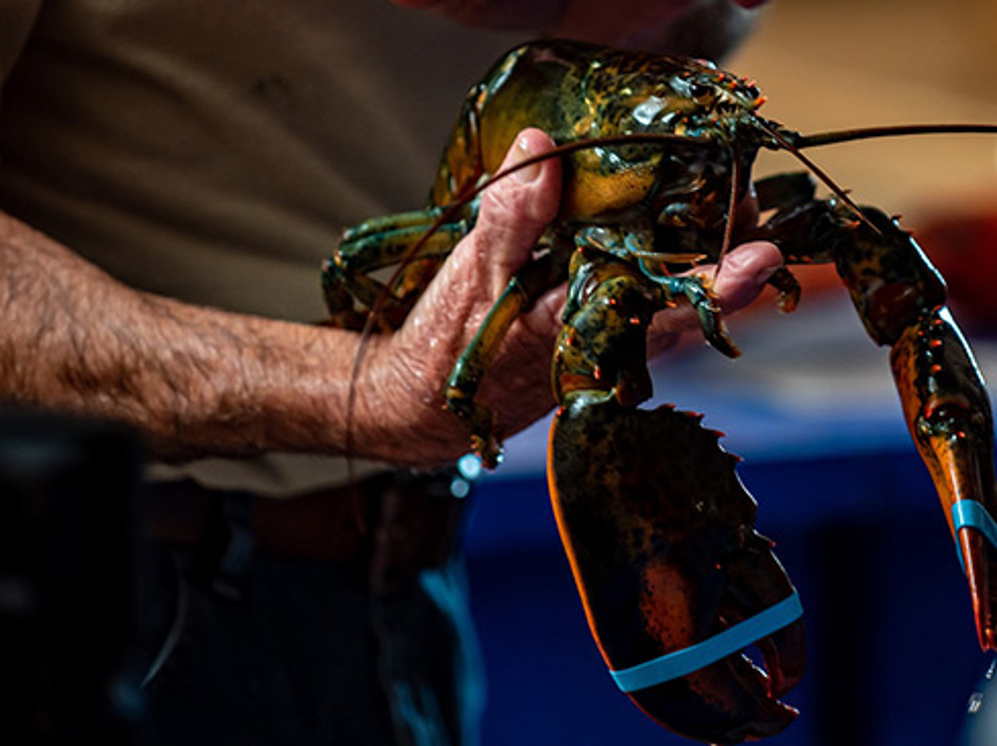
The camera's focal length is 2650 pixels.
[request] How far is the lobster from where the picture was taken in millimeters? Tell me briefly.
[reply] Somewhere near 1009 mm.
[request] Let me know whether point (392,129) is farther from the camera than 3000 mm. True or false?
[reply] false
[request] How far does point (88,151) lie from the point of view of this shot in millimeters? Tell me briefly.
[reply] Around 1252 mm.
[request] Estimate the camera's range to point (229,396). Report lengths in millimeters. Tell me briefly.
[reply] That's 1159 mm.
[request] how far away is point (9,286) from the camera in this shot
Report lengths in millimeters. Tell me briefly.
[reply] Approximately 1173 mm.
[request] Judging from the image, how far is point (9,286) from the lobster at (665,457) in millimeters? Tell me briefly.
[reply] I get 344 mm.
